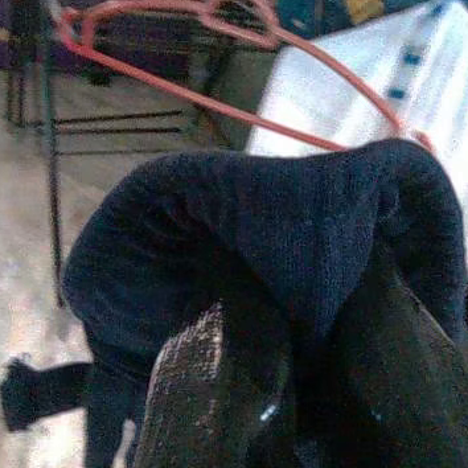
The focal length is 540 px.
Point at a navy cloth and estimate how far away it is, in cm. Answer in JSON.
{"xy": [302, 220], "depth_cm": 6.7}
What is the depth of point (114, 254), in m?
0.092
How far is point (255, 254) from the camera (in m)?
0.069
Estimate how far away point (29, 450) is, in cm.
78.6
